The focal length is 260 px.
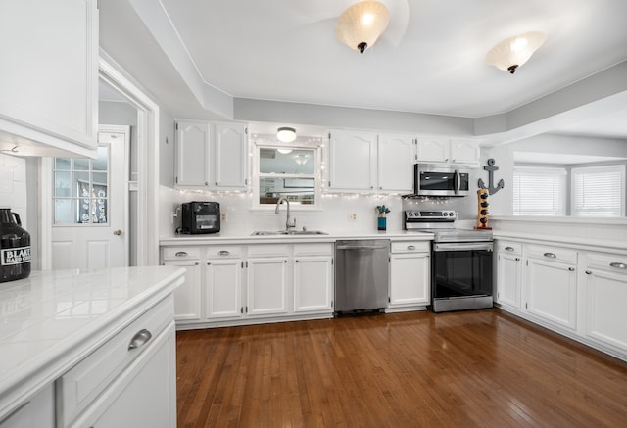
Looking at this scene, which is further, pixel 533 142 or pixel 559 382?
pixel 533 142

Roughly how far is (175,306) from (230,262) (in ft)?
2.10

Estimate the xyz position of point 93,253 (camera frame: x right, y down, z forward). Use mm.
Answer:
(-2382, 424, 2814)

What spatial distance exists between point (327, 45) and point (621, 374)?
3333 millimetres

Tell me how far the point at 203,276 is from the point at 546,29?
3.52m

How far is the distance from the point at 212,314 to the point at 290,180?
188 centimetres

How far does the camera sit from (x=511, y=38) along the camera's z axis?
6.34ft

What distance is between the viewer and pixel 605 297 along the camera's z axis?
2164 millimetres

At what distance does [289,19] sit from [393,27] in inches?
29.4

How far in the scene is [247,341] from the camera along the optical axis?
2.41 m

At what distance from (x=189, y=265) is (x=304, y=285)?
119cm

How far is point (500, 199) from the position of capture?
4.06m

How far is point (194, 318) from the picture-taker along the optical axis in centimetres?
261

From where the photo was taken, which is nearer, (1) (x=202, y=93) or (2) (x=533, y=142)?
(1) (x=202, y=93)

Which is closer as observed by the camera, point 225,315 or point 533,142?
point 225,315

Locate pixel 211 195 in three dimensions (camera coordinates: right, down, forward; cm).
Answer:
(-129, -24, 328)

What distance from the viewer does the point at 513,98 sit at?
306 centimetres

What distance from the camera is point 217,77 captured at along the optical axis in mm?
2602

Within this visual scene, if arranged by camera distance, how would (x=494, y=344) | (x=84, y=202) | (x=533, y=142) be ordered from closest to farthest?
(x=494, y=344), (x=84, y=202), (x=533, y=142)

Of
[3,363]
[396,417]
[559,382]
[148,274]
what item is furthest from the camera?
[559,382]

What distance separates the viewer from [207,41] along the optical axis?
205 centimetres

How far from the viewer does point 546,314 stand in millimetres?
2643

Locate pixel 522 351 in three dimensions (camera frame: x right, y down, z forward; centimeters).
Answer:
(180, 118, 224)
